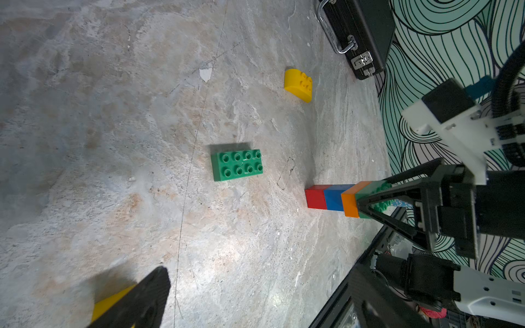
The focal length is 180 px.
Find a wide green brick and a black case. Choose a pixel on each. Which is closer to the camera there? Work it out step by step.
Wide green brick: at (232, 164), depth ≈ 22.6 cm
Black case: at (361, 18), depth ≈ 39.5 cm
Depths: 22.6 < 39.5
Closer: wide green brick
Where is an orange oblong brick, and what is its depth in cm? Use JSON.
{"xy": [349, 195], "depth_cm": 26.1}
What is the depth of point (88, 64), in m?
0.165
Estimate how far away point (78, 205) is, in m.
0.155
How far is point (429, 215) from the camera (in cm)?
16.9
